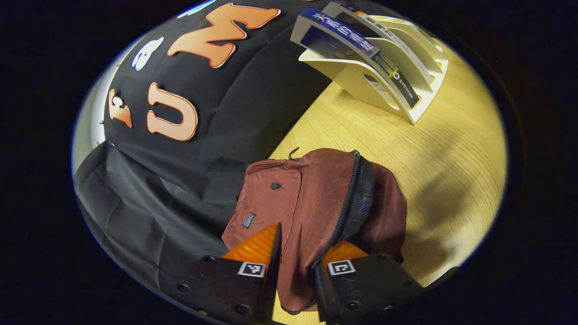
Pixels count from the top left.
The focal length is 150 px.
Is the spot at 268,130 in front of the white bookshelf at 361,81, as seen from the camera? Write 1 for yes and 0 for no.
0
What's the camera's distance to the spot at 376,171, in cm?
About 16 cm.
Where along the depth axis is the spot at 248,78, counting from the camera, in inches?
Around 16 in.
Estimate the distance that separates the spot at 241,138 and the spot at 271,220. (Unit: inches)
That's roughly 18 in.
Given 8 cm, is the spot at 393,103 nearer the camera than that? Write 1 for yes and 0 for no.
0
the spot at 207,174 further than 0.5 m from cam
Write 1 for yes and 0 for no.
1
